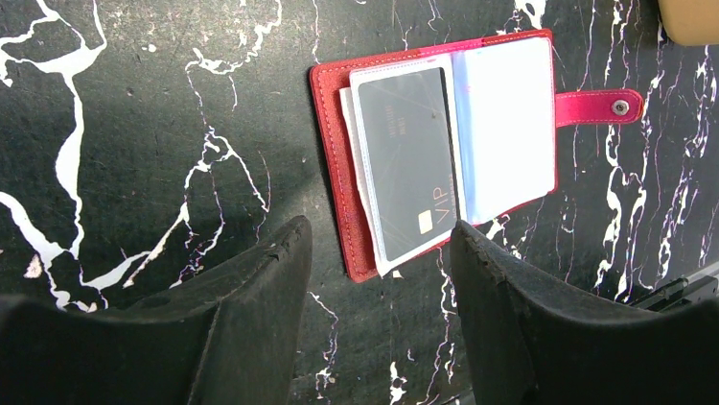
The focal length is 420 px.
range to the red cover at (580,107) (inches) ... 10.3
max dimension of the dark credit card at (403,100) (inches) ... 3.3
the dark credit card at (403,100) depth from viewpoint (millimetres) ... 192
